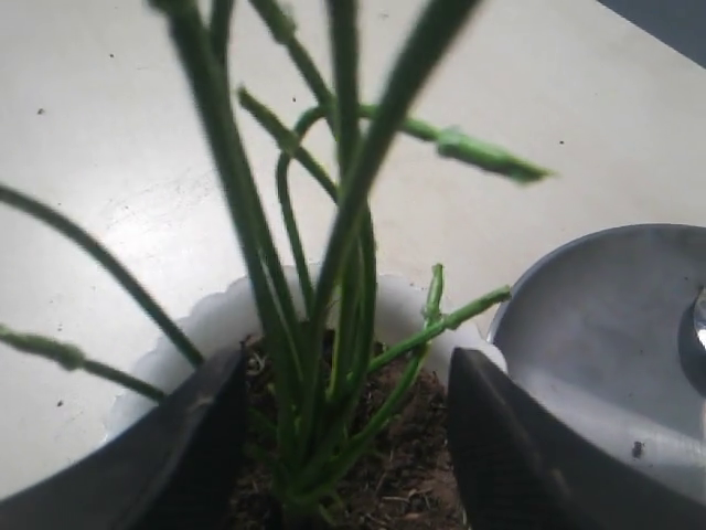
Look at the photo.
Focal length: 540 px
To reach the round steel plate near (x=607, y=320), the hand has to go right.
The approach depth from the fingertips to the round steel plate near (x=607, y=320) is about 15 centimetres.
